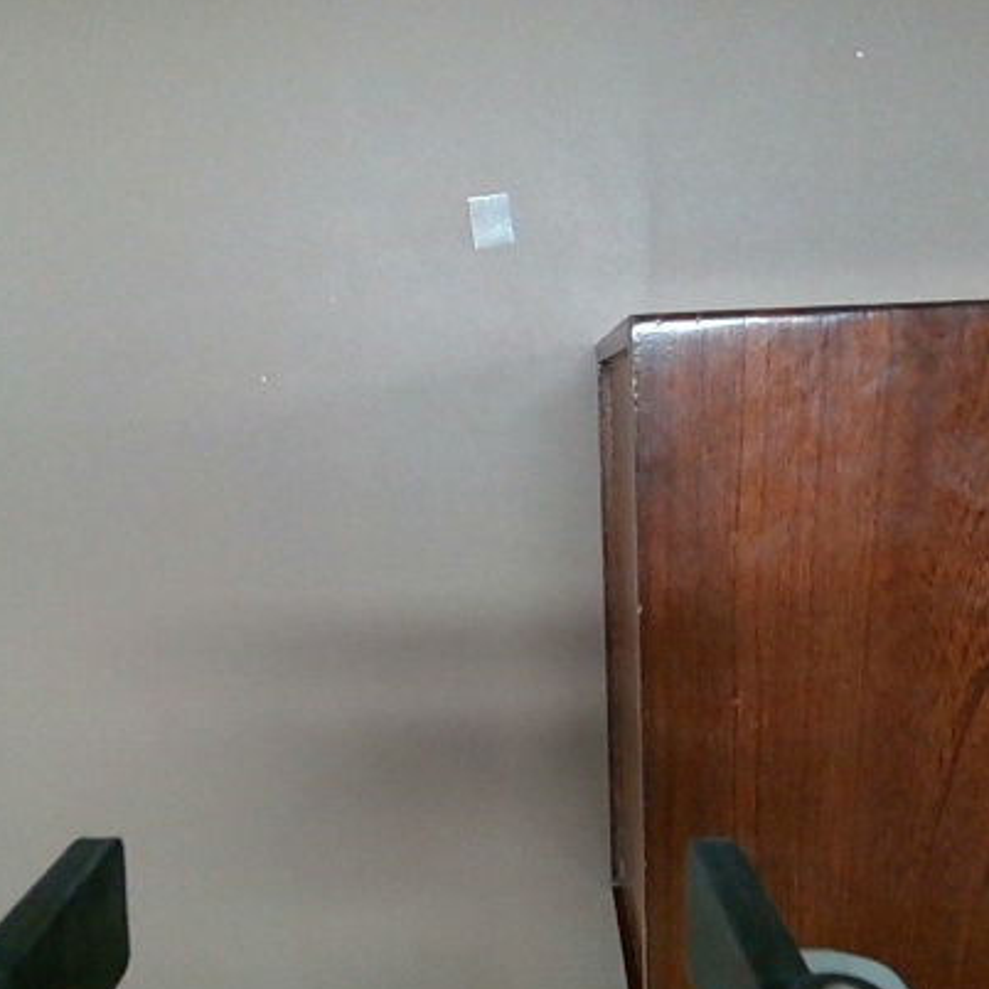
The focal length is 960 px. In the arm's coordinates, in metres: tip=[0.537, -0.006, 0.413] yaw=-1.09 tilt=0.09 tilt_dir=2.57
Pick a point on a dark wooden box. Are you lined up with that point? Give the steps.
Dark wooden box: pixel (928, 547)
Where the gripper would land: (502, 514)
Error right in the picture ≈ 0.172 m
Error up in the picture ≈ 0.014 m (as if seen from straight overhead; perspective puts the point's pixel below the landing spot)
Picture right, in the arm's axes = (cos(yaw), sin(yaw)) = (cos(-1.09), sin(-1.09)) = (0.462, -0.887)
Picture up, in the arm's axes = (-sin(yaw), cos(yaw)) = (0.887, 0.462)
Move = error right · picture right + error up · picture up = 0.172 · (0.462, -0.887) + 0.014 · (0.887, 0.462) = (0.092, -0.146) m
Target = tip + move = (0.537, -0.006) + (0.092, -0.146) = (0.629, -0.152) m
Distance to move = √(0.092² + (-0.146)²) = 0.173 m
Lined up (within 0.02 m)? 0.173 ≥ 0.02, so no
